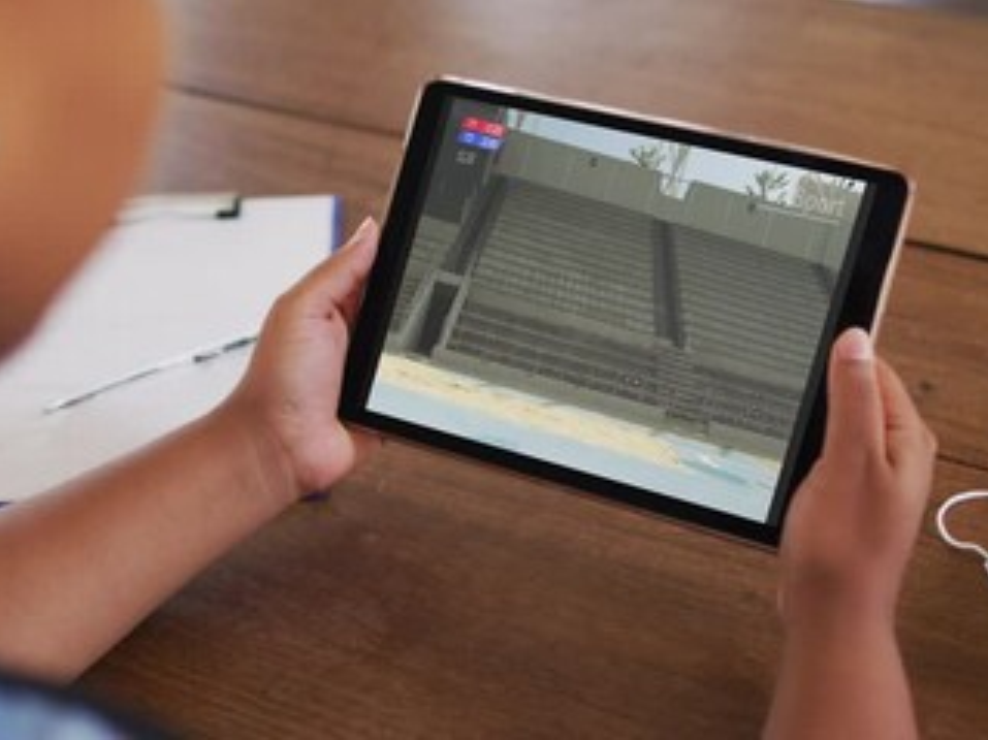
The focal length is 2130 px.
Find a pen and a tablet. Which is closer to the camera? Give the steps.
Pen: pixel (153, 370), depth ~ 115.0 cm
Tablet: pixel (620, 301), depth ~ 103.0 cm
Comparison: 103.0 < 115.0
Closer to the camera: tablet
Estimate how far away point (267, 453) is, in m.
1.06
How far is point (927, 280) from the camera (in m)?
1.15
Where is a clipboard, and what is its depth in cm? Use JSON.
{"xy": [106, 339], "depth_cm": 117.7}
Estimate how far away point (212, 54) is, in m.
1.38
